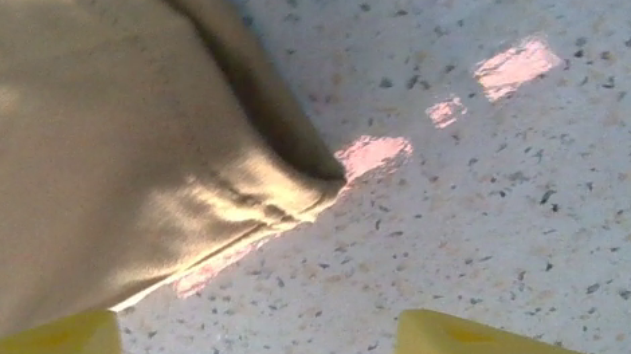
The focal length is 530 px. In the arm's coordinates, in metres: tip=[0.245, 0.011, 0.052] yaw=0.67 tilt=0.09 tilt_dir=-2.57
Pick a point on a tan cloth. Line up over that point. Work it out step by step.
Tan cloth: at (49, 134)
Spot straight below the gripper: (270, 209)
Gap right in the image ~ -0.055 m
Gap up in the image ~ 0.017 m
Image right, in the arm's axes = (cos(yaw), sin(yaw)) = (cos(0.67), sin(0.67)) = (0.784, 0.621)
Image up, in the arm's axes = (-sin(yaw), cos(yaw)) = (-0.621, 0.784)
Move = gap right * image right + gap up * image up = -0.055 * (0.784, 0.621) + 0.017 * (-0.621, 0.784) = (-0.054, -0.021) m
New position = tip + move = (0.245, 0.011) + (-0.054, -0.021) = (0.191, -0.010) m
Length of the move = sqrt((-0.054)**2 + (-0.021)**2) = 0.058 m
Already lined up (within 0.02 m)? 0.058 >= 0.02, so no
